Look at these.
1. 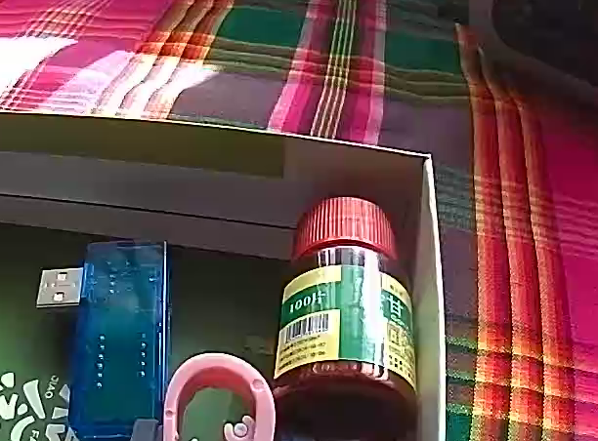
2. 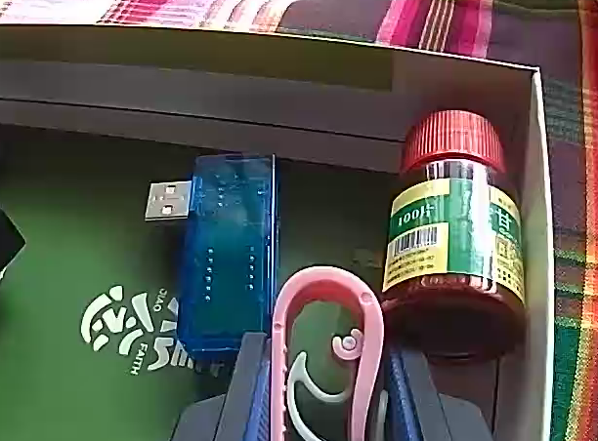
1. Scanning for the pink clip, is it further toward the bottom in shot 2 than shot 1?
no
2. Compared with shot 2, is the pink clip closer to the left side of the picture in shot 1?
yes
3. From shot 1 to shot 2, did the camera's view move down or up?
down
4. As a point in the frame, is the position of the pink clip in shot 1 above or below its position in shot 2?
below
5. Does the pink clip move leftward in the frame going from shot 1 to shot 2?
no
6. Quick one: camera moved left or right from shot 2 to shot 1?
right
